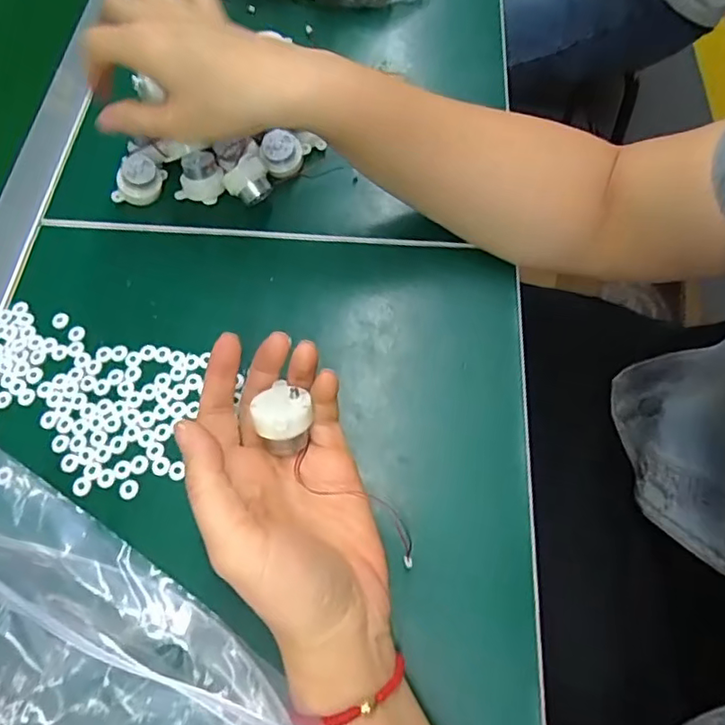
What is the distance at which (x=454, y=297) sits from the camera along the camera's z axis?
0.390m

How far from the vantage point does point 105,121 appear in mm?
324

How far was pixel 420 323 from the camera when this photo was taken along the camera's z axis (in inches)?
14.98

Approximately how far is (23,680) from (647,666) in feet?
1.268

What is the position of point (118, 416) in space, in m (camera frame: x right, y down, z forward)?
(-0.153, 0.032, 0.351)

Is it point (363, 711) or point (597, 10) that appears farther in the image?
point (597, 10)

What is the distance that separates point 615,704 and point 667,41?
0.838 meters

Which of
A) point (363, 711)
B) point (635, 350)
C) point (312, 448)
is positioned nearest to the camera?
point (363, 711)

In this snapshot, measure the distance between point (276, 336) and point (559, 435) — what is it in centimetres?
28.5

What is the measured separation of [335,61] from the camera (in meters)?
0.307

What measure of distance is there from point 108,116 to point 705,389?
431 millimetres

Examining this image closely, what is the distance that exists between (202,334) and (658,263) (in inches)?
11.35

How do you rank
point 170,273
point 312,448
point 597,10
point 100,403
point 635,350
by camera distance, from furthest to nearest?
point 597,10
point 635,350
point 170,273
point 100,403
point 312,448

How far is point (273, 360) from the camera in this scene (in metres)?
0.313

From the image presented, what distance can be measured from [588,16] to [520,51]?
9.4 centimetres

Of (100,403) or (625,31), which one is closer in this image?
(100,403)

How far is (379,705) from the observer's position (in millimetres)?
254

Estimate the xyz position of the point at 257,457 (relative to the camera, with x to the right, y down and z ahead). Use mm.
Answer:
(-56, 47, 301)

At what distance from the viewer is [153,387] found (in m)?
0.358

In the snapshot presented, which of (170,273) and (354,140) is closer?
(354,140)

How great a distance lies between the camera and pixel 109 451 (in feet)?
1.125

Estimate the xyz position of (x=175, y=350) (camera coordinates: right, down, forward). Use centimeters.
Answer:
(-12.4, -1.0, 36.8)

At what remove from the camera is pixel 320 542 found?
0.277m
